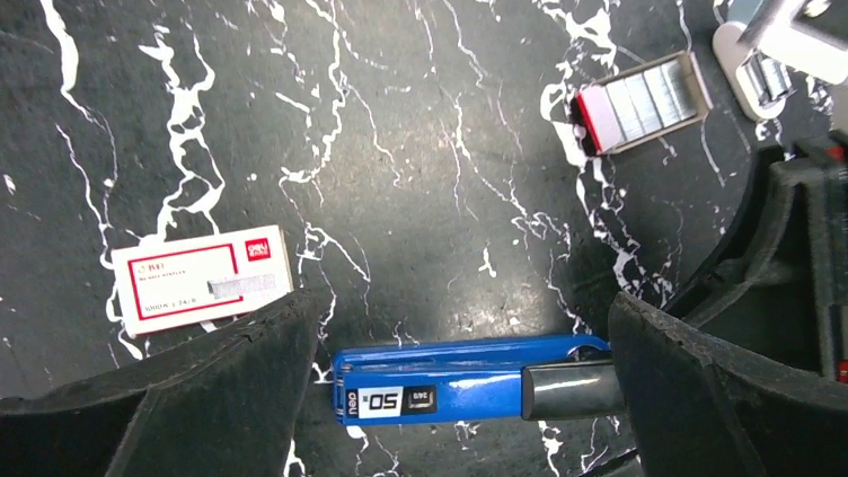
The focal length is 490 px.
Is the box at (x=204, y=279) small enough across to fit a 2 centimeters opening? No.
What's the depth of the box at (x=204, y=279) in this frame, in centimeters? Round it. 21 centimeters.
